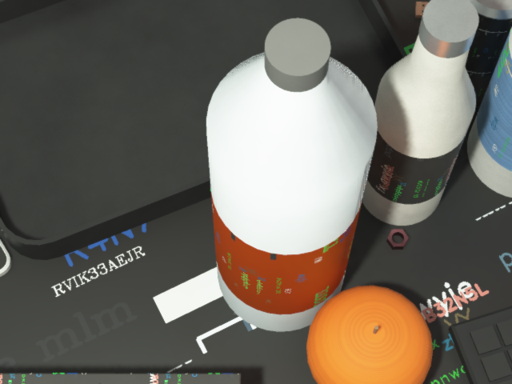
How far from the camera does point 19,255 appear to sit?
82.5 centimetres

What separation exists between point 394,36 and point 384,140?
151mm

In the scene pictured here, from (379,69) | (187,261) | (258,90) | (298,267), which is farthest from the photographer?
(379,69)

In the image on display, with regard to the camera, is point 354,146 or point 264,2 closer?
point 354,146

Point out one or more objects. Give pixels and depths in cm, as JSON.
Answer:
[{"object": "nut", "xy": [399, 234], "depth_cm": 82.9}]

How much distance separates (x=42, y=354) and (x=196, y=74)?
236mm

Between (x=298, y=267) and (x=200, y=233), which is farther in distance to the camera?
(x=200, y=233)

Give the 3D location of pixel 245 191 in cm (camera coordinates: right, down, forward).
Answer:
(-0.5, 0.0, 59.6)

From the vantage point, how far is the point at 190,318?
0.808 meters

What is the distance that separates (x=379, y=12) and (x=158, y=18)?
0.550ft

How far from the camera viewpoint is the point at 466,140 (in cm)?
86.2

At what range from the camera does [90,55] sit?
0.883m

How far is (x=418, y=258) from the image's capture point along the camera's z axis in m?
0.826

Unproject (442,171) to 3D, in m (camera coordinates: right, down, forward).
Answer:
(0.119, -0.013, 0.759)

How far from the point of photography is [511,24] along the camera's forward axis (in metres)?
0.759

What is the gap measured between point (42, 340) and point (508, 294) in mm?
321

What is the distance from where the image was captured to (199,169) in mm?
848

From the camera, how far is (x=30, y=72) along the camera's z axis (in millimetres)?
878
